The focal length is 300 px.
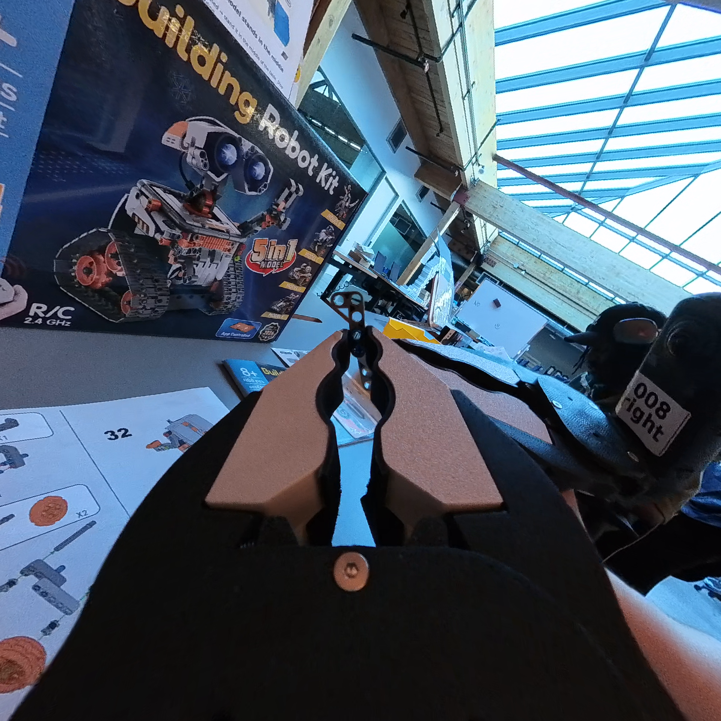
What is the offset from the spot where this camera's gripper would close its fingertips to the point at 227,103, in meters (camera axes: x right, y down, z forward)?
(-0.087, -0.153, 0.045)

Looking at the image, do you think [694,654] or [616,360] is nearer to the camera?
[694,654]

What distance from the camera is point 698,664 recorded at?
211 mm

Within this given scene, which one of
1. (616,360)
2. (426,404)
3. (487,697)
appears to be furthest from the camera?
(616,360)

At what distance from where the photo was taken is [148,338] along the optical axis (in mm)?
269

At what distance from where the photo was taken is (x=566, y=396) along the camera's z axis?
0.607ft

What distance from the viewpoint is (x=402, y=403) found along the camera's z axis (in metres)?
0.090

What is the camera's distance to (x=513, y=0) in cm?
358.2

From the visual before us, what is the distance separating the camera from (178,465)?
2.86 inches

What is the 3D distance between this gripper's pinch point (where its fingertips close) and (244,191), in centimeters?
17.8

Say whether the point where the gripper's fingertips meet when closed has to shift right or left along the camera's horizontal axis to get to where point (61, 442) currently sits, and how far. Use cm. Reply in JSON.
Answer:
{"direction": "left", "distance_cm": 15.3}

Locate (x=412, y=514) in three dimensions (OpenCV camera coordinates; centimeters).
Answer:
(1.2, 3.5, 6.9)

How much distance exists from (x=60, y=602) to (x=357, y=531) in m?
0.166

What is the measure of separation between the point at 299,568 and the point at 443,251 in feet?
5.033

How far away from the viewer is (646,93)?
3.999 meters

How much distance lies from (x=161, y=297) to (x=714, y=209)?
752.3 cm

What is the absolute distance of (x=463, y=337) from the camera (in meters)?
1.377

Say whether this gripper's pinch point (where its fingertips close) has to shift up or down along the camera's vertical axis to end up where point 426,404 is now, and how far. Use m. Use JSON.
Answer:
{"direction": "down", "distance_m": 0.027}

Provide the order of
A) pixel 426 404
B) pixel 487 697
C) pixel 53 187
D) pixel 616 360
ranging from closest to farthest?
pixel 487 697, pixel 426 404, pixel 53 187, pixel 616 360

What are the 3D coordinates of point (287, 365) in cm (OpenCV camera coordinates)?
(-9.3, 0.6, 38.5)

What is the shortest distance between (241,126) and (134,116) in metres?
0.065

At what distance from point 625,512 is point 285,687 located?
1.114 meters

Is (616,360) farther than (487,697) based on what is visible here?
Yes

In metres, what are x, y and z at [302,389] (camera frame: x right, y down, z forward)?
(-0.019, 0.009, 0.096)

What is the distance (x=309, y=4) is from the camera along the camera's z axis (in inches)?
13.47

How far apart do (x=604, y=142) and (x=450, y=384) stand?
706.4cm

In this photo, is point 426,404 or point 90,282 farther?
point 90,282
